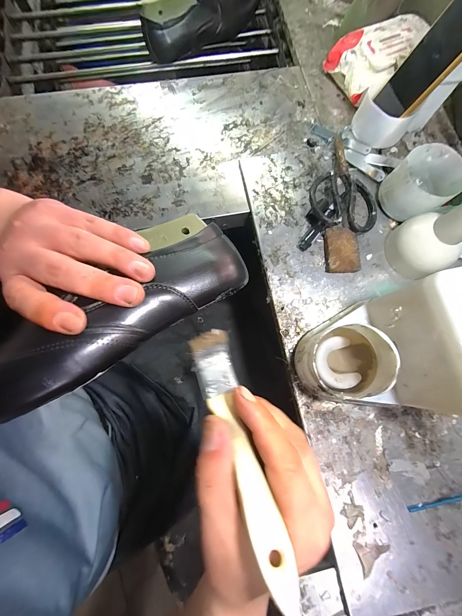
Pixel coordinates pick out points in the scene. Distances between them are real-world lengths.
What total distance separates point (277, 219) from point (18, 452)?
0.428m

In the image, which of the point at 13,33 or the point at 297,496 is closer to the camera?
the point at 297,496

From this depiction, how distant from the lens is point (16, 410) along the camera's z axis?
0.145 m

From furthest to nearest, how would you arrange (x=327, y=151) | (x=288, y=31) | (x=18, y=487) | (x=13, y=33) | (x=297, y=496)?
(x=13, y=33) > (x=288, y=31) > (x=327, y=151) > (x=18, y=487) > (x=297, y=496)

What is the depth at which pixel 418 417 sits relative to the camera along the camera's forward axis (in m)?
0.331

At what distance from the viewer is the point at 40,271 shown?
0.161m

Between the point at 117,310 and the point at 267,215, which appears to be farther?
the point at 267,215

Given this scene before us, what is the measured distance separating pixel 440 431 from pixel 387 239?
11.27 inches

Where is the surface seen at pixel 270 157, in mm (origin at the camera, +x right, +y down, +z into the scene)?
(69, -254, 426)

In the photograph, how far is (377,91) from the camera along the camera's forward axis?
0.409 m

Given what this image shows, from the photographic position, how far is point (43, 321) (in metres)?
0.148

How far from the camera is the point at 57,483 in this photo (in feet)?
0.875

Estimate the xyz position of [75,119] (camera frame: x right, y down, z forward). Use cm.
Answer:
(-27.5, -33.4, 45.7)

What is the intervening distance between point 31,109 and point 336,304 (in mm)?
622

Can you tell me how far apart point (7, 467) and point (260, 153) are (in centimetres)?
52.4

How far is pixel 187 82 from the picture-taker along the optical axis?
466 millimetres

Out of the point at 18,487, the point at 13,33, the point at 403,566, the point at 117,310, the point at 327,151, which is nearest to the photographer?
the point at 117,310

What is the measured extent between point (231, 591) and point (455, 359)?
235 millimetres

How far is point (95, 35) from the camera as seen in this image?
590 mm

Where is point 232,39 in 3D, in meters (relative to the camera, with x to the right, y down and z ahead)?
(0.005, -0.610, 0.579)

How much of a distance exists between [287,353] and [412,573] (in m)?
0.302

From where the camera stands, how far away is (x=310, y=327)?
1.178ft

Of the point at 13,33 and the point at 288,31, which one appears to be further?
the point at 13,33
